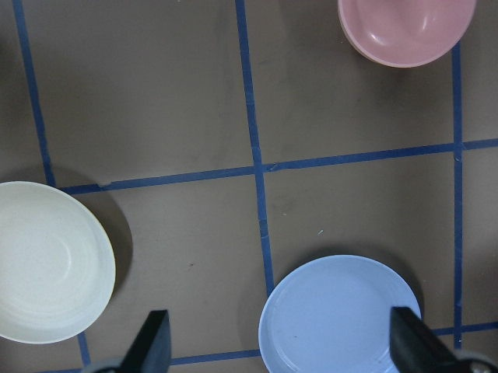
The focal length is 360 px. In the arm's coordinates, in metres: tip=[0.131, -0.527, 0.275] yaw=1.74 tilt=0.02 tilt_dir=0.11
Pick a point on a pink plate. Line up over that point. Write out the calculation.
Pink plate: pixel (397, 33)
Going straight down, the gripper lands at: (261, 209)
Gap right in the picture ≈ 0.152 m
Gap up in the picture ≈ 0.200 m
Picture right, in the arm's axes = (cos(yaw), sin(yaw)) = (cos(1.74), sin(1.74)) = (-0.168, 0.986)
Picture up, in the arm's axes = (-sin(yaw), cos(yaw)) = (-0.986, -0.168)
Move = gap right · picture right + gap up · picture up = 0.152 · (-0.168, 0.986) + 0.200 · (-0.986, -0.168) = (-0.223, 0.116) m
Target = tip + move = (0.131, -0.527) + (-0.223, 0.116) = (-0.092, -0.411) m
Distance to move = √((-0.223)² + 0.116²) = 0.251 m
Lined up already (within 0.02 m)? 0.251 ≥ 0.02, so no
